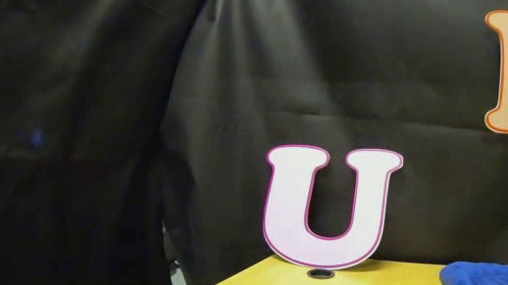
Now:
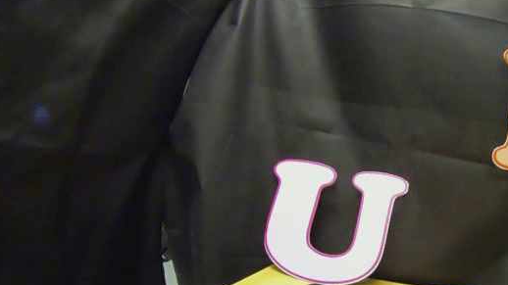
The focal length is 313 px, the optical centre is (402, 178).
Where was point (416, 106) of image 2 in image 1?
[402, 79]
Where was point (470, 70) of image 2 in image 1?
[453, 37]
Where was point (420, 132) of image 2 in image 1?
[409, 105]
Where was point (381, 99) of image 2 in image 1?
[366, 76]
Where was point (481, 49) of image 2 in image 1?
[461, 16]
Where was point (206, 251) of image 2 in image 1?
[206, 247]
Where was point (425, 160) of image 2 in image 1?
[417, 131]
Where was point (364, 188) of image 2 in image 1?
[358, 166]
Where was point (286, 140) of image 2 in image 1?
[276, 126]
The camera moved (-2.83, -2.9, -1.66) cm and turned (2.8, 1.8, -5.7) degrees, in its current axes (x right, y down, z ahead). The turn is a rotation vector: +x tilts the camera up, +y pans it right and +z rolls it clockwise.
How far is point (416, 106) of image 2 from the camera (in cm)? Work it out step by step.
Same point in image 1: (402, 79)
Lens distortion: too large to triangulate
Estimated depth ≈ 66.4 cm
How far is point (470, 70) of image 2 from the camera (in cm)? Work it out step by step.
Same point in image 1: (453, 37)
Lens distortion: too large to triangulate
Estimated depth ≈ 65.7 cm
